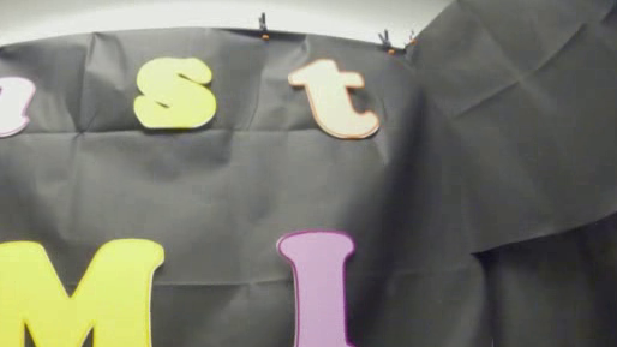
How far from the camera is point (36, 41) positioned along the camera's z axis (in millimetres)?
783

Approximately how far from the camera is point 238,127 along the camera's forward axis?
799 mm

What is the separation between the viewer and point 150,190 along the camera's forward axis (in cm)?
64.7

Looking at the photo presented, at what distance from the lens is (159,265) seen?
1.884 feet

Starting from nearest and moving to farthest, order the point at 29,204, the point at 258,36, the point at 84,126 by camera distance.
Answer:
the point at 29,204
the point at 84,126
the point at 258,36

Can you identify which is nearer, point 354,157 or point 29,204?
point 29,204

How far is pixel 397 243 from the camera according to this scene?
78.7cm

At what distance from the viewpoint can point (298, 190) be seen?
74.7 centimetres

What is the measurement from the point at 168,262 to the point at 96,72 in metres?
0.549

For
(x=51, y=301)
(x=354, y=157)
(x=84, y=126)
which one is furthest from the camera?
(x=354, y=157)

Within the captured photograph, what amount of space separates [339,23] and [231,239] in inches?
69.13

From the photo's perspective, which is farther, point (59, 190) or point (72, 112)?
point (72, 112)

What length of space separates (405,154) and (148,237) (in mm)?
610

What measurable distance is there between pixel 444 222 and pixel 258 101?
0.511 metres

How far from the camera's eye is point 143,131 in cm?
72.4

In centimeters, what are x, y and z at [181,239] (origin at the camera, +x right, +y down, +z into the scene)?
(-21.3, 12.6, 61.3)

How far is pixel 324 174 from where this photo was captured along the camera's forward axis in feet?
2.588

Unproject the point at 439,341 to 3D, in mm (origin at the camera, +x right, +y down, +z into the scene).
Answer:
(320, 366, 741)

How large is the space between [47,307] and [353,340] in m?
0.554

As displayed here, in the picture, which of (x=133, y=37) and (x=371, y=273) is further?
(x=133, y=37)

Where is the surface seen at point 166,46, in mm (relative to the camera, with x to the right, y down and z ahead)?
(-321, -383, 902)

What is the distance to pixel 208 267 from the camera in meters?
0.604

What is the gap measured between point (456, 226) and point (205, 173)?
1.887 ft
